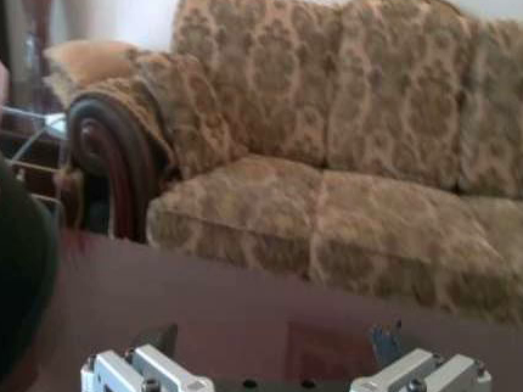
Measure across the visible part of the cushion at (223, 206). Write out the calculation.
Actual size: about 50.8 cm
Edge pixels: (159, 197), (311, 220)
Size in the image = sqrt((311 - 159)^2 + (220 - 197)^2) = 154 px
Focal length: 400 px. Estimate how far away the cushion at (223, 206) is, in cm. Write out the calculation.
Depth = focal length * actual size / size in the image = 400 * 50.8 / 154 = 131.9 cm
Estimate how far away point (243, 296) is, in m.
0.780
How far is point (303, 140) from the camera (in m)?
1.739
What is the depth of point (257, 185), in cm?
140.4
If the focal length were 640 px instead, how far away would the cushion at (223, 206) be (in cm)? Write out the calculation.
Depth = focal length * actual size / size in the image = 640 * 50.8 / 154 = 211.1 cm
